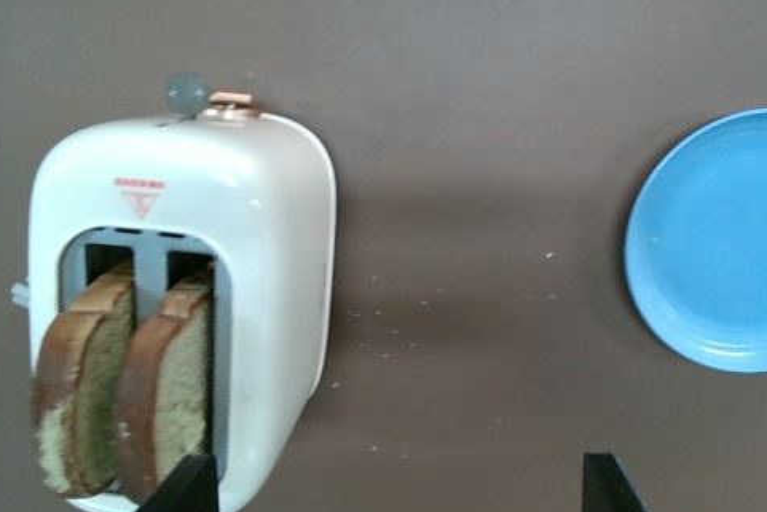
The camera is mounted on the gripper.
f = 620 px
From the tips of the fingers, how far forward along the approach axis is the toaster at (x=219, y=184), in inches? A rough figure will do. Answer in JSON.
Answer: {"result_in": 6}
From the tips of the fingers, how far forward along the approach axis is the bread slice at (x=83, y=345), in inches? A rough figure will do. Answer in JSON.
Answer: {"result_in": 4}
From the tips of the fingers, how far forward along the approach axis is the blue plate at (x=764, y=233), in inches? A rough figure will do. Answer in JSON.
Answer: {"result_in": 12}
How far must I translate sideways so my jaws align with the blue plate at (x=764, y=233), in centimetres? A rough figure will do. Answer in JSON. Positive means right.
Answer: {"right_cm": 25}
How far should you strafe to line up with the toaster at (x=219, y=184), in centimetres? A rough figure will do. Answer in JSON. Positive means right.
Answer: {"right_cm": -10}
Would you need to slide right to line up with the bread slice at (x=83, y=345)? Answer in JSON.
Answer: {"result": false}
